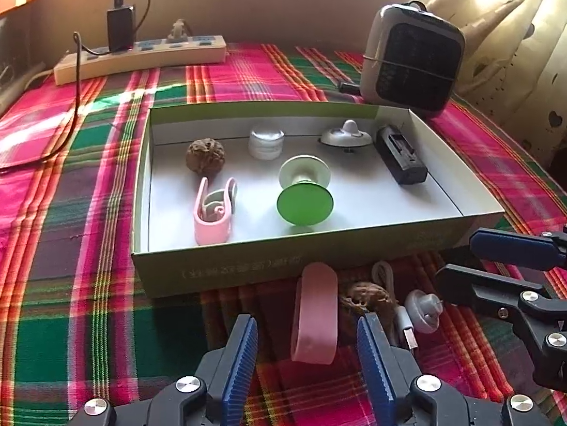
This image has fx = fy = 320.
Can you estimate how far the walnut at (205,155) is from the power strip at (140,58)? Roughly is fine. ~28 centimeters
Of the small grey heater at (412,58) and the pink clip at (213,213), which lies nearer to the camera? The pink clip is in front.
i wonder if the white jar at (265,142) is wider than 1 centimeter
(yes/no) Yes
I'd like to know the distance between the black holder at (402,153) and the green spool at (304,190). Roughly is fine. 12 centimeters
Who's farther from the camera here, the black holder at (402,153) or the walnut at (205,155)? The black holder, it's more distant.
